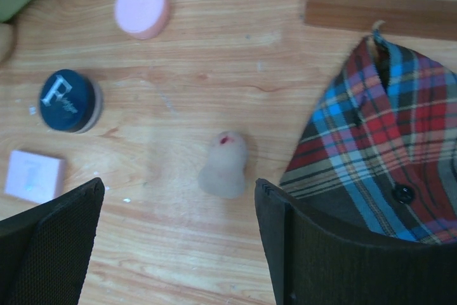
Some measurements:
1. If a bug swapped left and right in a detector, which object would it wrongly call the left one, the pink disc or the compact?
the pink disc
2. Counting items across the picture from one side, which side, left or right, should you count from for the compact to be counted after the pink disc?
right
3. If the image is read out row by row starting from the top, is the compact reached before the pink disc?
no
